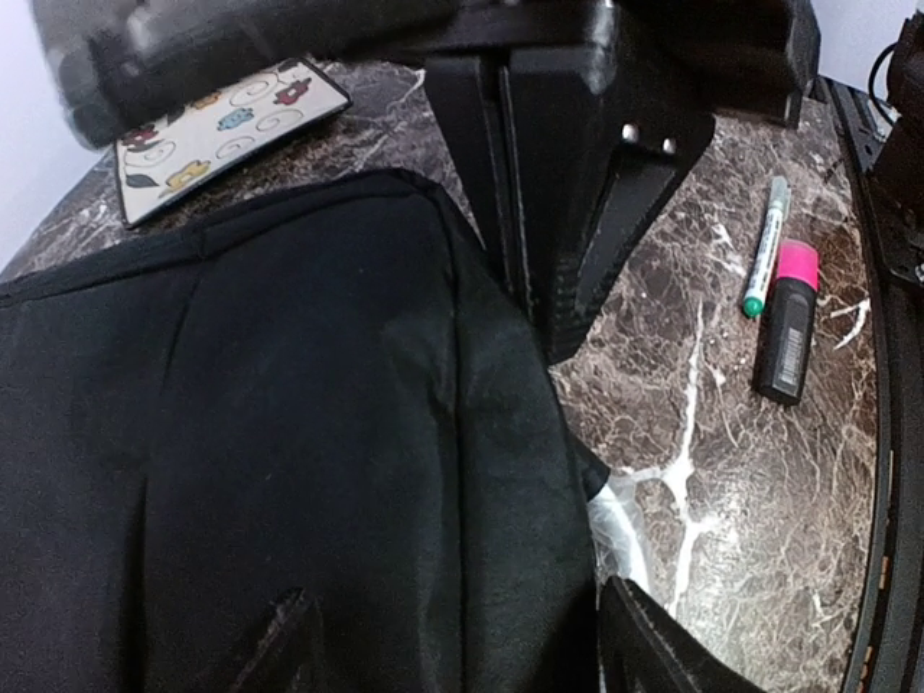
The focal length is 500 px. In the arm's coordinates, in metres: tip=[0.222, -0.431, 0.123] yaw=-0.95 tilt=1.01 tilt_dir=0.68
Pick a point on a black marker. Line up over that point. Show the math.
Black marker: pixel (784, 360)
Going straight down, the gripper lands at: (461, 611)
Error right in the picture: about 0.157 m
Error up in the picture: about 0.104 m
Picture right, in the arm's axes = (cos(yaw), sin(yaw)) = (cos(-0.95), sin(-0.95)) = (0.582, -0.813)
Picture up, in the arm's axes = (-sin(yaw), cos(yaw)) = (0.813, 0.582)
Move = error right * picture right + error up * picture up = 0.157 * (0.582, -0.813) + 0.104 * (0.813, 0.582) = (0.176, -0.067) m
New position = tip + move = (0.222, -0.431) + (0.176, -0.067) = (0.398, -0.498) m
Distance to move = sqrt(0.176^2 + (-0.067)^2) = 0.188 m
Already lined up (within 0.02 m)? 0.188 >= 0.02, so no
